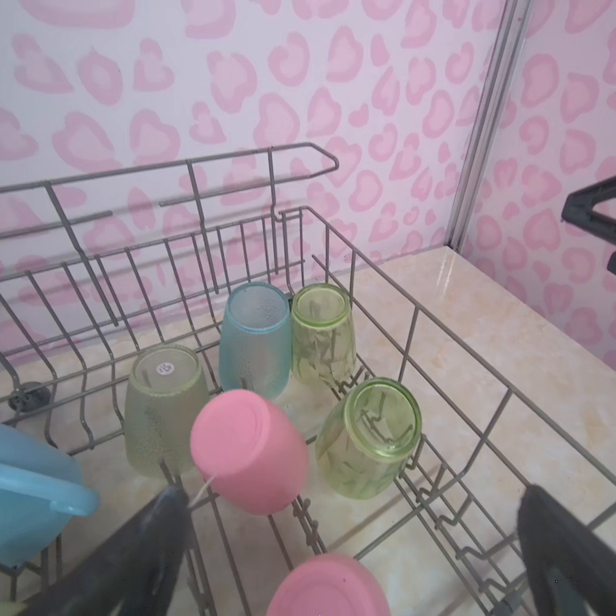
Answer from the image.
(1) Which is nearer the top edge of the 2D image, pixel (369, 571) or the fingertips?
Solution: The fingertips are closer to the top edge than pixel (369, 571).
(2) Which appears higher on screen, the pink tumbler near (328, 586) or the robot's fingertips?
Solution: In the frame, the robot's fingertips appear higher than the pink tumbler near (328, 586).
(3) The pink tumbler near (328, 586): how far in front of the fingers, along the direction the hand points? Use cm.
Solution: The fingertips would draw even with the pink tumbler near (328, 586) after a forward move of 4.0 cm.
